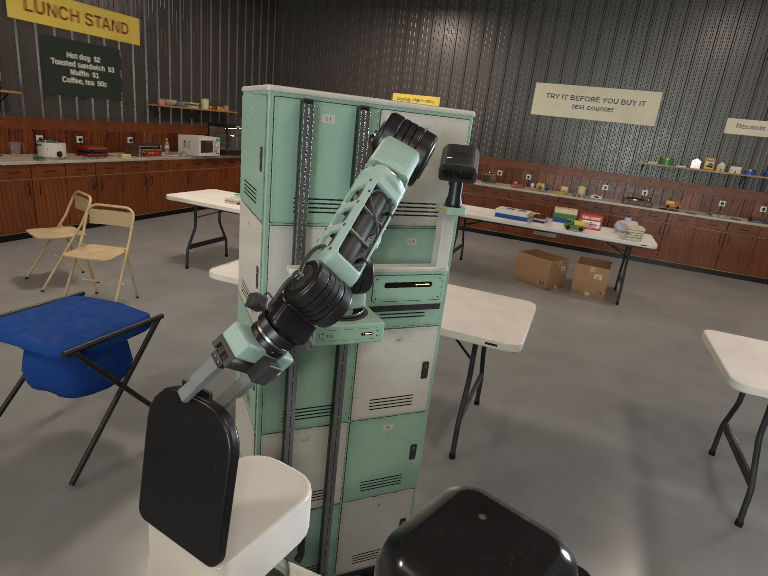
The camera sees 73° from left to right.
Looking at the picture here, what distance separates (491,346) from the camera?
8.076 feet

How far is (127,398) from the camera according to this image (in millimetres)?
2967

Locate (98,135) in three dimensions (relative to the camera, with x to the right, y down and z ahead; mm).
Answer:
(-3804, -2032, 6863)

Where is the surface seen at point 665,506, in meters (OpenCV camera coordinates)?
(1.406, 1.091, 2.572)

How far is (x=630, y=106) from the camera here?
8085 millimetres

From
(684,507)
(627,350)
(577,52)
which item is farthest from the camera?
(577,52)

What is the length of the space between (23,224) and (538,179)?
7440 millimetres

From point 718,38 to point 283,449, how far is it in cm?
892.1

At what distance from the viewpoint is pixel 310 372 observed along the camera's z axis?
4.744 feet

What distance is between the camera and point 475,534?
0.835 meters

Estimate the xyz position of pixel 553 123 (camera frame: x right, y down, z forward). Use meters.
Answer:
(2.823, -2.740, 8.578)

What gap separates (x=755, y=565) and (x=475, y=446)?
4.339ft

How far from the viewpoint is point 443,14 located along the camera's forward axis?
28.829 ft

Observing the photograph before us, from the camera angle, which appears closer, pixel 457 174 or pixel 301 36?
pixel 457 174

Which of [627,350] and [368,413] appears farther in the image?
[627,350]

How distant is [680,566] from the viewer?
7.242 ft

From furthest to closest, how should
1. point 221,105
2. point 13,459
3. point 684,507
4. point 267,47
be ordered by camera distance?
point 267,47 > point 221,105 > point 684,507 > point 13,459

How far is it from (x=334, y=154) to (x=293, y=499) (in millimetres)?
793

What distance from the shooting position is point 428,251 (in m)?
1.470

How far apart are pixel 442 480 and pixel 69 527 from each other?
163.3cm

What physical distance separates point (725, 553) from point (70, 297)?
3371mm

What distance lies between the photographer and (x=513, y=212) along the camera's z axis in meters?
6.023

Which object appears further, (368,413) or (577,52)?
(577,52)
